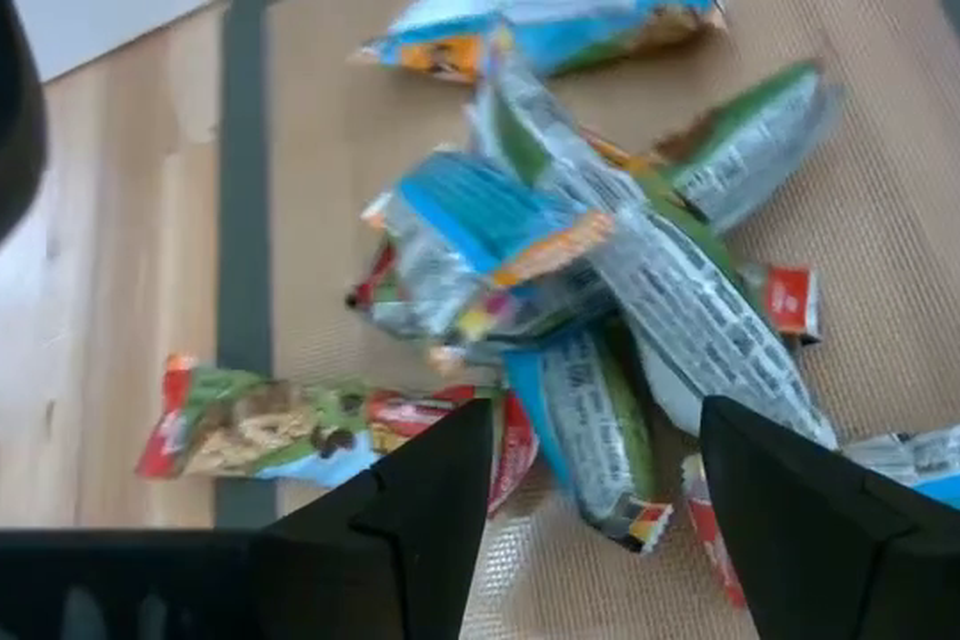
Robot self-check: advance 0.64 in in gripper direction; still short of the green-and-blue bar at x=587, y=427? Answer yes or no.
Yes
